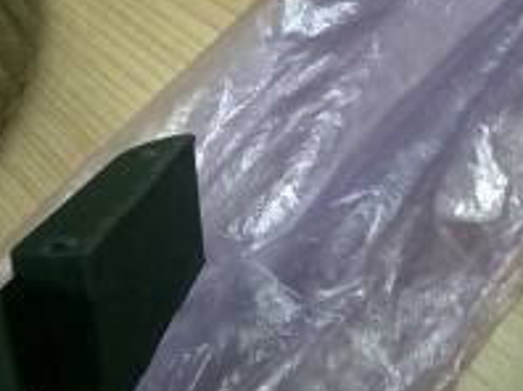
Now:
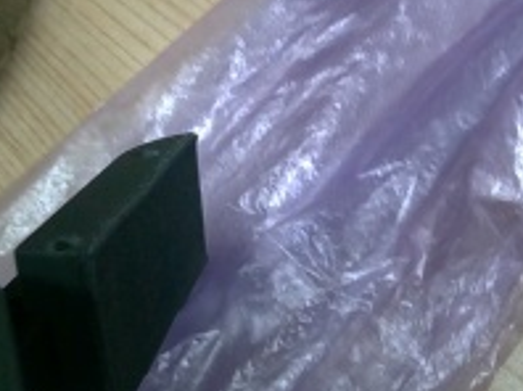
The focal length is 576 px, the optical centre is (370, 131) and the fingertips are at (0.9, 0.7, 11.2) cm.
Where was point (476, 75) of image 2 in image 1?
[437, 109]
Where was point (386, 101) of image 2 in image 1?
[361, 133]
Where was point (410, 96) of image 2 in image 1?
[381, 128]
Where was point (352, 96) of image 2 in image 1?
[329, 129]
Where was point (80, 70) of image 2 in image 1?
[84, 110]
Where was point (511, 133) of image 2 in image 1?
[472, 160]
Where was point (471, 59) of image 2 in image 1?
[433, 94]
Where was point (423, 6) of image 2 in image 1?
[394, 44]
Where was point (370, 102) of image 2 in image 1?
[346, 134]
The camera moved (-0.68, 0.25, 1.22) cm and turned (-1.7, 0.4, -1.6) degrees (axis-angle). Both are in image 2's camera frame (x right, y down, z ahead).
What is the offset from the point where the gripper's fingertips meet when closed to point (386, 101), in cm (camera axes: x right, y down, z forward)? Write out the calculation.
Same point in image 1: (361, 133)
Lens distortion: small
With the camera's turn undone = (361, 133) rotated by (1.7, -0.4, 1.6) degrees = (357, 116)
Shift in x = 357 - 386 = -29 px
Pixels from centre = 357 - 370 = -13 px
Depth = (focal length * move right - pixels from centre * move ahead) / shift = (576 * (-0.68) - (-13) * 1.22) / (-29) = (-391.68 - (-15.86)) / (-29) = -375.82 / (-29) = 13.0 cm
Right of the camera = (x - centre x) * depth / focal length = (386 - 370) * 13.0 / 576 = 0.4 cm
Down from the camera = (y - centre y) * depth / focal length = (101 - 131) * 13.0 / 576 = -0.7 cm
Offset = (right, down, depth) - fingertips = (0.4, -0.7, 13.0) - (0.9, 0.7, 11.2) = (-0.5, -1.4, 1.8) cm
Would the fingertips close on that exact spot? no
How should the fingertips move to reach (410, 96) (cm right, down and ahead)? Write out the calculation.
Same point in image 1: (381, 128)
Lens distortion: small
With the camera's turn undone = (381, 128) rotated by (1.7, -0.4, 1.6) degrees = (377, 111)
Shift in x = 377 - 410 = -33 px
Pixels from centre = 377 - 370 = 7 px
Depth = (focal length * move right - pixels from centre * move ahead) / shift = (576 * (-0.68) - 7 * 1.22) / (-33) = (-391.68 - 8.54) / (-33) = -400.22 / (-33) = 12.1 cm
Right of the camera = (x - centre x) * depth / focal length = (410 - 370) * 12.1 / 576 = 0.8 cm
Down from the camera = (y - centre y) * depth / focal length = (96 - 131) * 12.1 / 576 = -0.7 cm
Offset = (right, down, depth) - fingertips = (0.8, -0.7, 12.1) - (0.9, 0.7, 11.2) = (-0.1, -1.4, 0.9) cm
Would the fingertips close on that exact spot? maybe
